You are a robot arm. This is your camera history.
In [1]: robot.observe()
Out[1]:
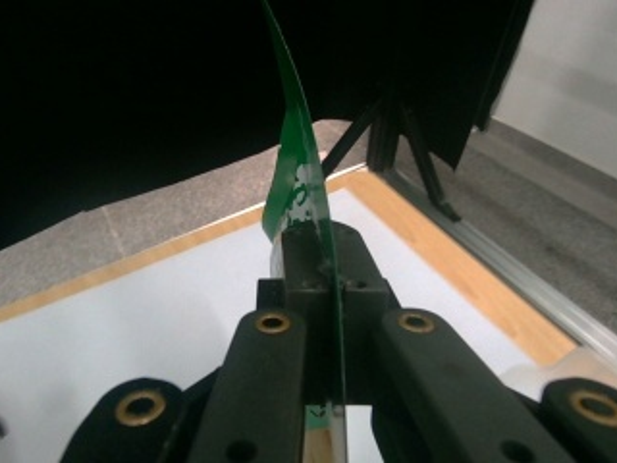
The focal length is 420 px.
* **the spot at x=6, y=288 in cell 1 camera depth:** 1243 mm.
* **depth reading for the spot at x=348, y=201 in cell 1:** 516 mm.
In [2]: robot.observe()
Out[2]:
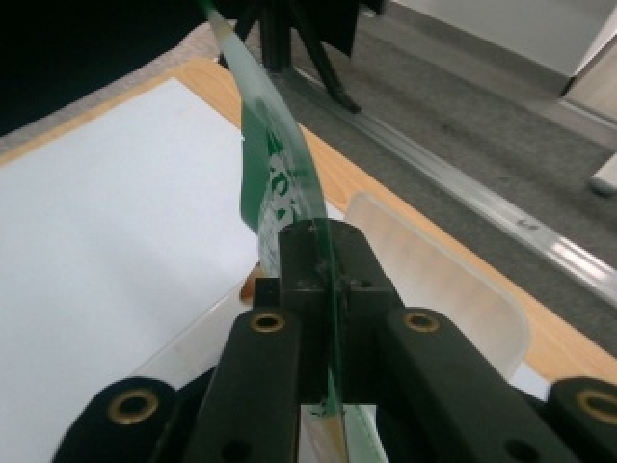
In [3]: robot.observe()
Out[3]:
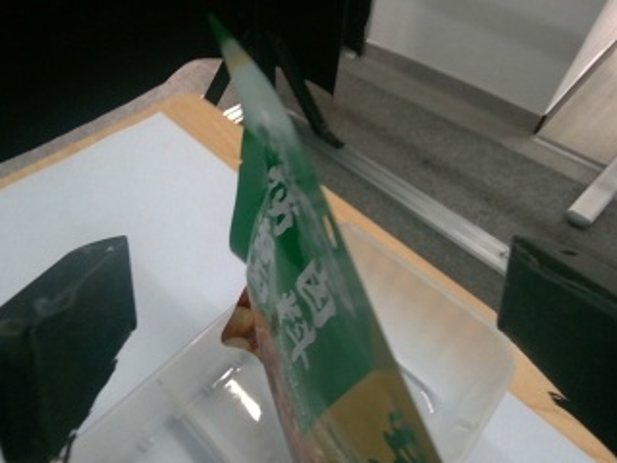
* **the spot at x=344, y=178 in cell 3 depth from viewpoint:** 1366 mm.
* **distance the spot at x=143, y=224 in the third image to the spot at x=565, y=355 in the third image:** 355 mm.
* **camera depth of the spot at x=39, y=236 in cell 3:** 357 mm.
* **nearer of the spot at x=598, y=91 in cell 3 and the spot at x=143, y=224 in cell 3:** The spot at x=143, y=224 in cell 3.
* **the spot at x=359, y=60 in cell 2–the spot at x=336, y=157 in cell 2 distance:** 1288 mm.
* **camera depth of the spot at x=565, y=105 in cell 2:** 1434 mm.
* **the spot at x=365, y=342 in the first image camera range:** 81 mm.
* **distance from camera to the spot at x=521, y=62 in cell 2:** 1478 mm.
